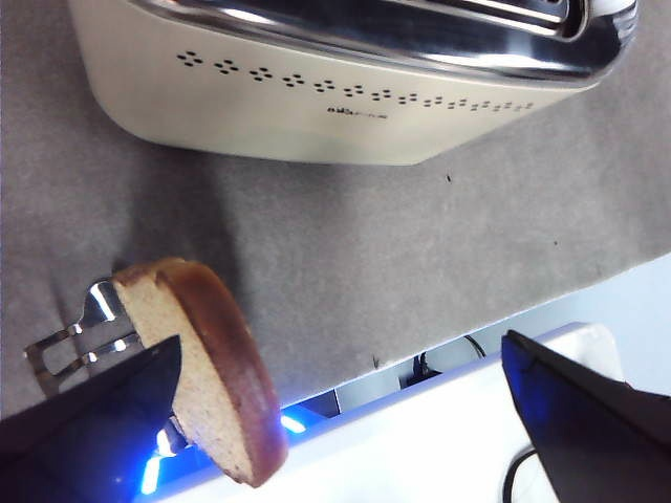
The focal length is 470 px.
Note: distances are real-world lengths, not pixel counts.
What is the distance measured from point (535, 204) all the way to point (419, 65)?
0.946 feet

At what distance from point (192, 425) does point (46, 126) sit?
0.275 metres

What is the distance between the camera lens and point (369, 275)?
36.6 cm

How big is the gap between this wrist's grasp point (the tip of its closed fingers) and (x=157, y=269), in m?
0.102

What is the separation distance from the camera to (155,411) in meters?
0.100

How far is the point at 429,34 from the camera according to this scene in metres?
0.180

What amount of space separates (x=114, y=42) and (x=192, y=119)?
0.203 ft

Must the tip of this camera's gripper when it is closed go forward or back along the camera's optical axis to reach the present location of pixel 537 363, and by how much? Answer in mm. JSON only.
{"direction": "back", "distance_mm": 38}

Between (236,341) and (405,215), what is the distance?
22.6cm

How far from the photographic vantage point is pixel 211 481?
0.091 m

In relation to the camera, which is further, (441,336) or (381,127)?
(441,336)

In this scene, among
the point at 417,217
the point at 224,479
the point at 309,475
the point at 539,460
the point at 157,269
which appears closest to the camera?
the point at 539,460

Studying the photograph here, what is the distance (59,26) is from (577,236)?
443mm

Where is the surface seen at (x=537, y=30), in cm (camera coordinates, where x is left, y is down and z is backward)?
(-8.2, -9.3, -20.2)

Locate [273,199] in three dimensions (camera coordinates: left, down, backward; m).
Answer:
(0.050, -0.037, -0.339)

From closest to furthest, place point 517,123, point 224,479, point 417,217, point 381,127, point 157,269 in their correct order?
point 224,479 → point 157,269 → point 381,127 → point 417,217 → point 517,123

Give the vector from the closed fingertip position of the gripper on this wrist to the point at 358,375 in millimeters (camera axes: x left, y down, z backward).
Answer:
(-11, 66, -225)

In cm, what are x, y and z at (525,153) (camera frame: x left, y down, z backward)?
(-16.5, -8.9, -43.3)

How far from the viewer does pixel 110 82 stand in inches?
9.14

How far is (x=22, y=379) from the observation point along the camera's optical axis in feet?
0.905

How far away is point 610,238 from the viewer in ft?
1.537

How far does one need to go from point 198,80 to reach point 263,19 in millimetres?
51

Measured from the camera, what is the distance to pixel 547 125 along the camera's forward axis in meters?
0.445

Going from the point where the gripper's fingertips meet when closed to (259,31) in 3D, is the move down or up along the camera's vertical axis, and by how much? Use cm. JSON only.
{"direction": "up", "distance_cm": 10.1}

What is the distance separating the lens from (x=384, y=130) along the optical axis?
26.1 centimetres

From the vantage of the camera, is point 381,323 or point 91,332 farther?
point 381,323

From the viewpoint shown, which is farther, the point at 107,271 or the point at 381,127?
the point at 107,271
